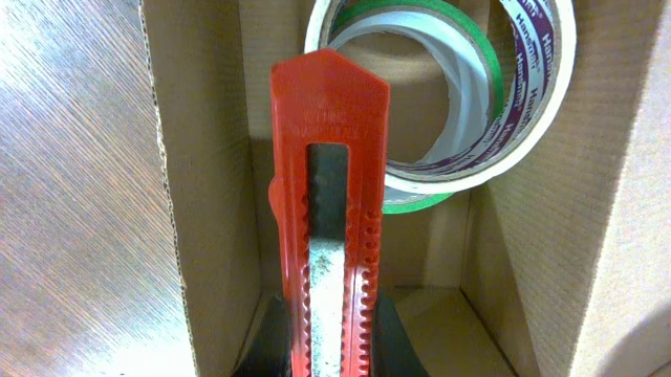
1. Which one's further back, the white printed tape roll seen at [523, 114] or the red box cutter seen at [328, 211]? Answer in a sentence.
The white printed tape roll is deeper.
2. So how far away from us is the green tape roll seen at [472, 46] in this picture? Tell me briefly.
14.9 centimeters, roughly.
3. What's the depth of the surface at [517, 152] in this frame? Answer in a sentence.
The surface at [517, 152] sits about 11.8 centimeters away.
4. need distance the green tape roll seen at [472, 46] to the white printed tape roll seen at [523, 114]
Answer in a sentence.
I get 4.2 centimeters.
